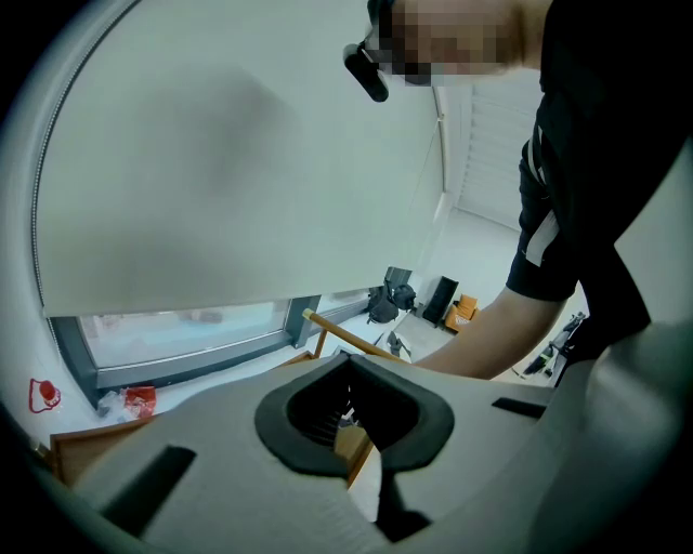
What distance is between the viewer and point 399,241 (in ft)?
4.219

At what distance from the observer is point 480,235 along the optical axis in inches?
108.64

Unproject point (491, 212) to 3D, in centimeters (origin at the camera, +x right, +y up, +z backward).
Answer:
(277.6, 118.0, -244.7)

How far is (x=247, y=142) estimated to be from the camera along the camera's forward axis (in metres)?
0.266

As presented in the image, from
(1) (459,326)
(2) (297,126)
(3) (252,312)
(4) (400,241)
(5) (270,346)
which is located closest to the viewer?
(2) (297,126)

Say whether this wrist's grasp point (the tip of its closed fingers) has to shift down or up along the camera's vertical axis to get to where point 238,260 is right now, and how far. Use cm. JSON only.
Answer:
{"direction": "up", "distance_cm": 8.7}

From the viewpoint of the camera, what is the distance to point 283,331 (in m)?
0.837

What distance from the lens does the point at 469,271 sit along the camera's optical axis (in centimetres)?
288.8

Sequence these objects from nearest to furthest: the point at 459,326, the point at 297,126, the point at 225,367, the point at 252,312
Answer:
the point at 297,126, the point at 225,367, the point at 252,312, the point at 459,326

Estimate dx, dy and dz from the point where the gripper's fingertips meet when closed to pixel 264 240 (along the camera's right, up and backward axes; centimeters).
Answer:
(-23.0, 14.2, -30.1)

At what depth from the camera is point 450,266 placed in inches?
120.38

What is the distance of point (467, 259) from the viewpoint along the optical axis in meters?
2.904

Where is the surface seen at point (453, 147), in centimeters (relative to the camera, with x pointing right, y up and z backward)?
(122.5, 145.9, -141.3)

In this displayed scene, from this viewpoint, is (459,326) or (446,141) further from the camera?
(459,326)

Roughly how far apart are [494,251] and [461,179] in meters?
1.690

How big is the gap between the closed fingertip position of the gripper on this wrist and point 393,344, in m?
1.224

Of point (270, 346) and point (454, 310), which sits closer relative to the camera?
point (270, 346)

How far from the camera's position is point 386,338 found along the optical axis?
1200 mm

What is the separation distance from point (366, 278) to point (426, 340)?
1.761 metres

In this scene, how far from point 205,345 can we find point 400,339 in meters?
1.336

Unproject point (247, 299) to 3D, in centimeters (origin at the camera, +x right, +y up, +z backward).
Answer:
(-28.7, -7.4, -42.7)

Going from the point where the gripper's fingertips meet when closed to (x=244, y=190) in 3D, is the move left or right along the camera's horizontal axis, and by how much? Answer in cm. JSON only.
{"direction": "left", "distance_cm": 24.2}

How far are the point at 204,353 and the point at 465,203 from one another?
13.443 ft

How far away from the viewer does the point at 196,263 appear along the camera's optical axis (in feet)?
0.936

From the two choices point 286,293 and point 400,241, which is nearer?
point 286,293

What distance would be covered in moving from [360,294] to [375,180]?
1111 mm

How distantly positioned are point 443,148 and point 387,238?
4.861 ft
